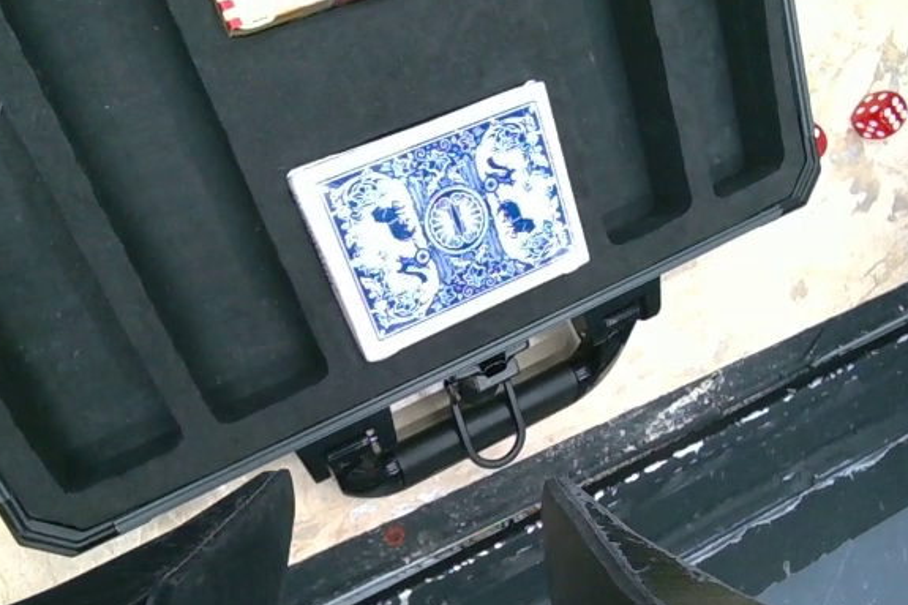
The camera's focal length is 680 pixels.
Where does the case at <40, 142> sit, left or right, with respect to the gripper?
left
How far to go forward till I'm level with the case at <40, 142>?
0.094 meters
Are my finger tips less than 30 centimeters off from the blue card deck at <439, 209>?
yes
